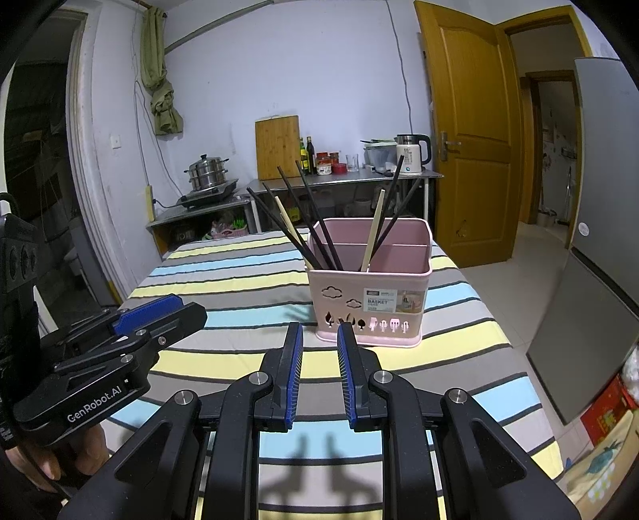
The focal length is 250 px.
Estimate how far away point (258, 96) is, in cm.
139.2
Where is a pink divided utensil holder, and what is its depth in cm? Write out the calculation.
Location: (382, 300)
Opposite edges: (308, 281), (427, 282)
Size in pixels = √((427 − 308)² + (282 − 281)²) = 119 px
Physical size ≈ 13.8 cm
Depth = focal length × physical size / size in pixels = 250 × 13.8 / 119 = 29.0 cm
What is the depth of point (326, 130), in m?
1.523
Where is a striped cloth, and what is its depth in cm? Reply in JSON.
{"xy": [322, 470], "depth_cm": 17.3}
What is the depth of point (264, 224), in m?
1.511
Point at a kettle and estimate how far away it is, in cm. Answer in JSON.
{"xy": [409, 147], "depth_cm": 116.3}
